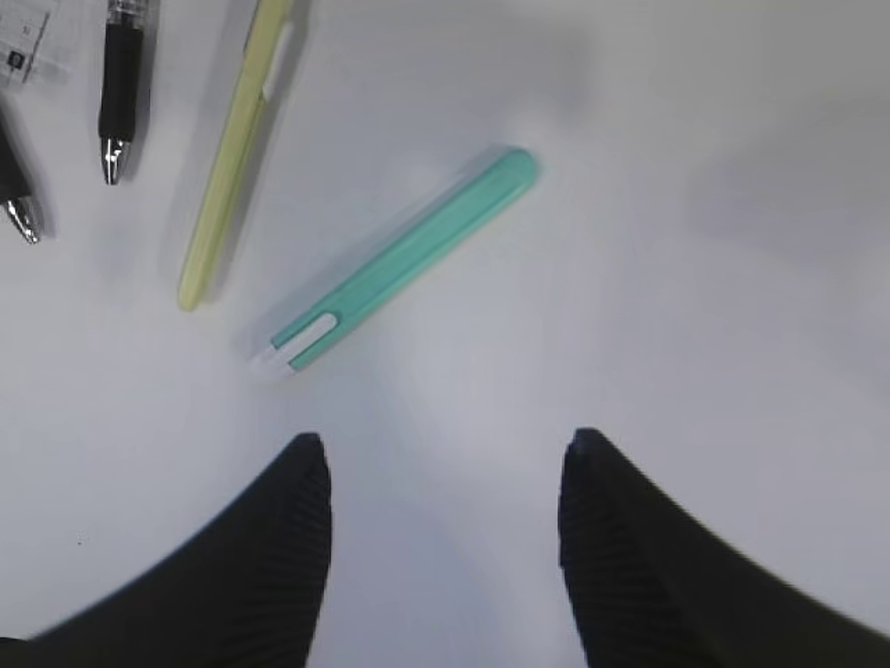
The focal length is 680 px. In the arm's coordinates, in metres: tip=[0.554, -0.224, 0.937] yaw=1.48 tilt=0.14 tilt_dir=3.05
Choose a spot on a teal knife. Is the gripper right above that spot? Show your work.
Teal knife: at (402, 256)
Where the gripper would land: (433, 267)
Gap right in the picture: about -0.011 m
Gap up in the picture: about 0.005 m
Picture right, in the arm's axes = (cos(yaw), sin(yaw)) = (cos(1.48), sin(1.48)) = (0.091, 0.996)
Picture up, in the arm's axes = (-sin(yaw), cos(yaw)) = (-0.996, 0.091)
Move = gap right * picture right + gap up * picture up = -0.011 * (0.091, 0.996) + 0.005 * (-0.996, 0.091) = (-0.006, -0.011) m
Target = tip + move = (0.554, -0.224) + (-0.006, -0.011) = (0.548, -0.235) m
Length of the move = sqrt((-0.006)^2 + (-0.011)^2) = 0.013 m
Lined up (within 0.02 m)? 0.013 < 0.02, so yes
